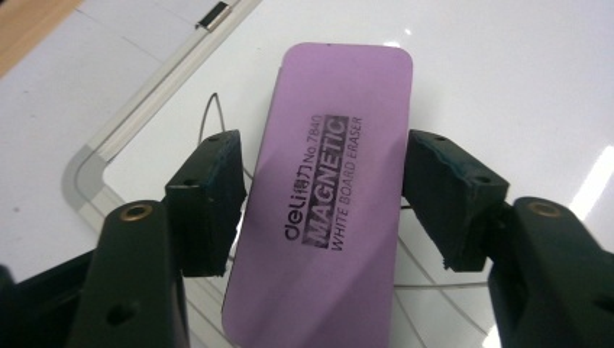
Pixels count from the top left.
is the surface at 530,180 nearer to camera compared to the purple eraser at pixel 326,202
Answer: no
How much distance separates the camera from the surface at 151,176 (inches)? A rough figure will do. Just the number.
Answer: 6
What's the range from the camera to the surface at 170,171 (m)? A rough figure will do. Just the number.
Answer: 0.15
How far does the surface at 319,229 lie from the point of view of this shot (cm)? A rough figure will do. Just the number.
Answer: 9
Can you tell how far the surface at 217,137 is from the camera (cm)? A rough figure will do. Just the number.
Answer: 10
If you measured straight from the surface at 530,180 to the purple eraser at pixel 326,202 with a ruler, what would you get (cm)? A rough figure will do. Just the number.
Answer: 9
